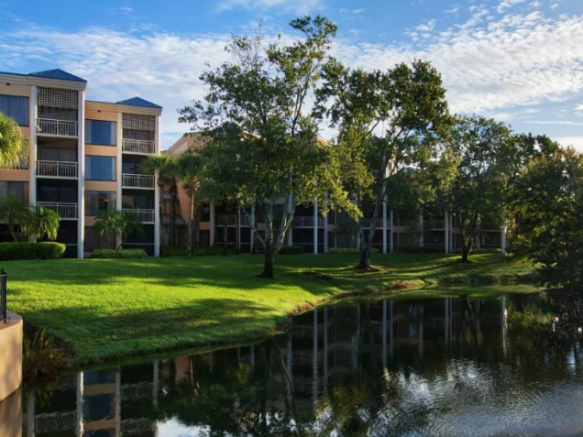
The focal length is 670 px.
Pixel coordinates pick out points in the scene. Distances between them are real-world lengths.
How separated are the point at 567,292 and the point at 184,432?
3163 cm

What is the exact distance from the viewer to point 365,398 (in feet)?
52.1

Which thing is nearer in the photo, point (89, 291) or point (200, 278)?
point (89, 291)

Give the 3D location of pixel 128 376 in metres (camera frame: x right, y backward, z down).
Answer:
(-4.54, -18.53, 4.44)

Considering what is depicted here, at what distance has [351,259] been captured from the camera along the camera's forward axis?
61.0m

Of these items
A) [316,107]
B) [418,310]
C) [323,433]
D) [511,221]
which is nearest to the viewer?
[323,433]

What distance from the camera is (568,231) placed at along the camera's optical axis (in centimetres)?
3986

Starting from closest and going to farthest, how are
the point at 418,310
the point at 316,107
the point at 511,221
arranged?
1. the point at 418,310
2. the point at 316,107
3. the point at 511,221

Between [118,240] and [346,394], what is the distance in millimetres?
33981

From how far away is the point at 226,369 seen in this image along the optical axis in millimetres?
19660

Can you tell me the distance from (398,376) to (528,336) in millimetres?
9559

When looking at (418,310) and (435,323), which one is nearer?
(435,323)

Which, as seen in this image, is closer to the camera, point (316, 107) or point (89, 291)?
point (89, 291)

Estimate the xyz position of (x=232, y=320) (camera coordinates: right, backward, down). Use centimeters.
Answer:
(-244, -2745, 422)

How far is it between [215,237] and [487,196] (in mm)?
27297

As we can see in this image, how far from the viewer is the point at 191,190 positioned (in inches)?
2251

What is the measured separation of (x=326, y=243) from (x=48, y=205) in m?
32.6

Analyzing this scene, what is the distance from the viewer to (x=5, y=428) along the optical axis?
13080 millimetres

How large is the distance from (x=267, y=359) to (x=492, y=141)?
164 ft

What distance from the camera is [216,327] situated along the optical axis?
2594cm

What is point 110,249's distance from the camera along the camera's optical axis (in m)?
47.3

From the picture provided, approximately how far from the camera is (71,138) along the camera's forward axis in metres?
47.5

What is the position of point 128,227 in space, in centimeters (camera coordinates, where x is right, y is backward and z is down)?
(-1155, -4787, 69)
